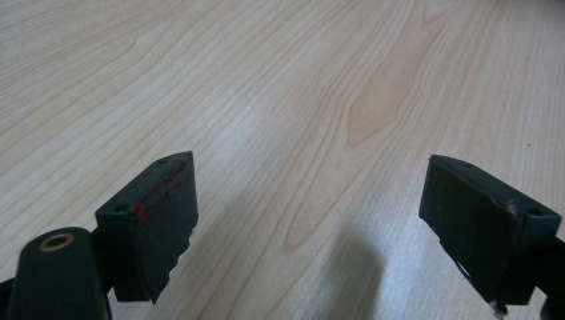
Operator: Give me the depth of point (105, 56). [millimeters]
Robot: 152mm
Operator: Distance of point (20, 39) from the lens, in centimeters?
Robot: 15cm
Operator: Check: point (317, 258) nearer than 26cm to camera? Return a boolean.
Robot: true
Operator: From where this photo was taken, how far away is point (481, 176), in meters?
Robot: 0.08m
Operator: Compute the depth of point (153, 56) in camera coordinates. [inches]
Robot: 6in
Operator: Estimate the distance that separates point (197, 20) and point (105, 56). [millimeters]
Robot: 57mm
